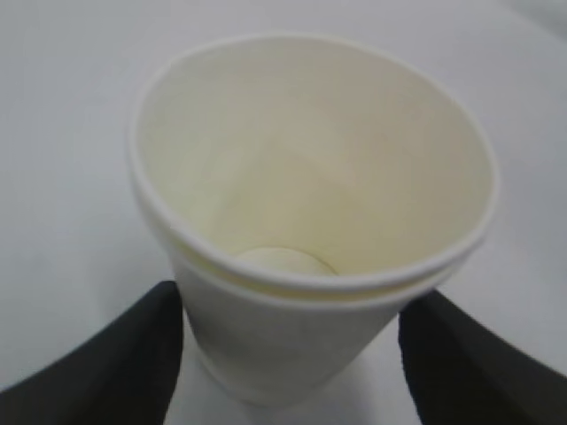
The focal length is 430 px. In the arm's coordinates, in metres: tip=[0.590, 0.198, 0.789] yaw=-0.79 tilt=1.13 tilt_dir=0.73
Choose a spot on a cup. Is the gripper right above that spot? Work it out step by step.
Cup: at (309, 176)
Spot straight below the gripper: (279, 359)
Error right in the picture ≈ 0.004 m
Error up in the picture ≈ 0.040 m
Picture right, in the arm's axes = (cos(yaw), sin(yaw)) = (cos(-0.79), sin(-0.79)) = (0.704, -0.710)
Picture up, in the arm's axes = (-sin(yaw), cos(yaw)) = (0.710, 0.704)
Move = error right × picture right + error up × picture up = 0.004 × (0.704, -0.710) + 0.040 × (0.710, 0.704) = (0.031, 0.025) m
Target = tip + move = (0.590, 0.198) + (0.031, 0.025) = (0.621, 0.223) m
Length of the move = √(0.031² + 0.025²) = 0.040 m
Lined up (within 0.02 m)? 0.040 ≥ 0.02, so no
